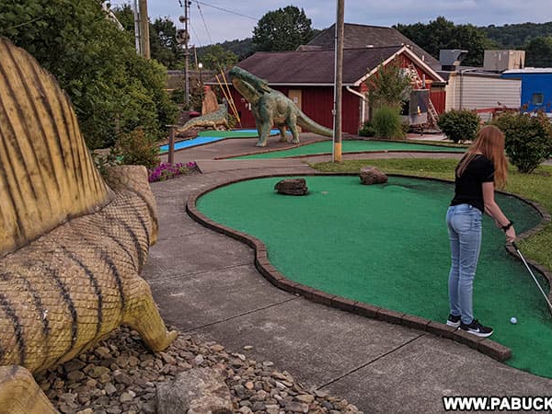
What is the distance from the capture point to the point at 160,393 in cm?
343

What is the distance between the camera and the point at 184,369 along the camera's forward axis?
160 inches

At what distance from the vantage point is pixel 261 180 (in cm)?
1244

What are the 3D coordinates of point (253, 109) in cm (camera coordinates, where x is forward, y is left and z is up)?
(1875, 69, 300)

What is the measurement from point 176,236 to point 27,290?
4667mm

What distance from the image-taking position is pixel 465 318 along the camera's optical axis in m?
4.72

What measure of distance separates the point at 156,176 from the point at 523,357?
917 centimetres

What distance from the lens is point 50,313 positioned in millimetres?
3145

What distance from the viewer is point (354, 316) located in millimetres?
5120

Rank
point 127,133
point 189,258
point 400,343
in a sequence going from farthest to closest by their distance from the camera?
point 127,133 → point 189,258 → point 400,343

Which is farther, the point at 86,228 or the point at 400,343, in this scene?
the point at 400,343

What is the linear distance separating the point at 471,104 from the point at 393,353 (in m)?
28.2

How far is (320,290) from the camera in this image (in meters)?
5.74

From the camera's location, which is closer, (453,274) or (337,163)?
(453,274)

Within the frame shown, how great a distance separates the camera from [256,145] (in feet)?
60.9

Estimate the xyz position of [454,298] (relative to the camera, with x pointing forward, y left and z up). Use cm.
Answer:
(487, -143, -73)

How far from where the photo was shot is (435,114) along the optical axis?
27.3m

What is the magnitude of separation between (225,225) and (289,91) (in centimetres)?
1903

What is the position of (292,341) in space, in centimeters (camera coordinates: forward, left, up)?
(460, -12, -101)

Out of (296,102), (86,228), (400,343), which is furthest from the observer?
(296,102)

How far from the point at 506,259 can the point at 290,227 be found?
114 inches

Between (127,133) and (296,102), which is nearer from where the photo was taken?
(127,133)

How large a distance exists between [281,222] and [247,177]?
13.0ft
